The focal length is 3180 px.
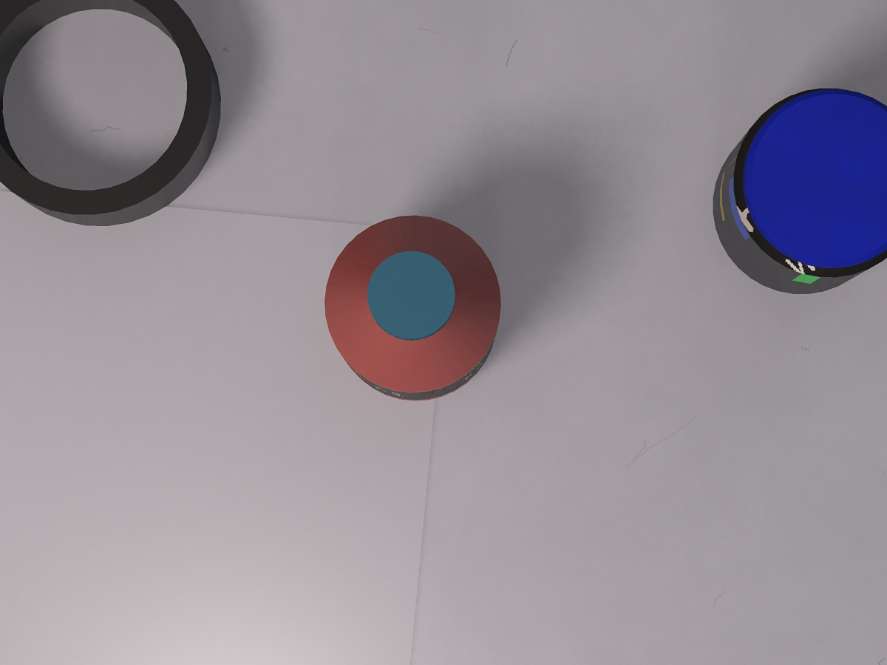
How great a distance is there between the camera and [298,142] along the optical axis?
123.8 centimetres

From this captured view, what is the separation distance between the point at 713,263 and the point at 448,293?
0.183 metres

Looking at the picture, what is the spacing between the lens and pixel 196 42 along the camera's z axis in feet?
3.907

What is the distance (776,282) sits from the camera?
1200mm

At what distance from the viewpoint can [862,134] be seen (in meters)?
1.120

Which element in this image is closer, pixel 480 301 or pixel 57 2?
pixel 480 301

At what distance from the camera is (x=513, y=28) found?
124.0 centimetres

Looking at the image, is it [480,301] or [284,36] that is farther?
[284,36]

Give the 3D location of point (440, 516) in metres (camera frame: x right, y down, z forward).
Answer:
(-0.001, 0.071, 1.230)

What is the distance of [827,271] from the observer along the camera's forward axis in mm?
1136

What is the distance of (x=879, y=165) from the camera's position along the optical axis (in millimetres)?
1120

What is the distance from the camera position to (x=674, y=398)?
1.232 metres

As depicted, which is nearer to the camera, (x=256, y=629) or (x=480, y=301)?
(x=480, y=301)

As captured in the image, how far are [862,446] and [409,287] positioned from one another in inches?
9.25

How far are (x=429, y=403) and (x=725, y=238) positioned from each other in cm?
13.1

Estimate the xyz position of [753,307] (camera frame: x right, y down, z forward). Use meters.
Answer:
(0.120, -0.010, 1.234)

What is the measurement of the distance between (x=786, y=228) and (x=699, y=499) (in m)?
0.152
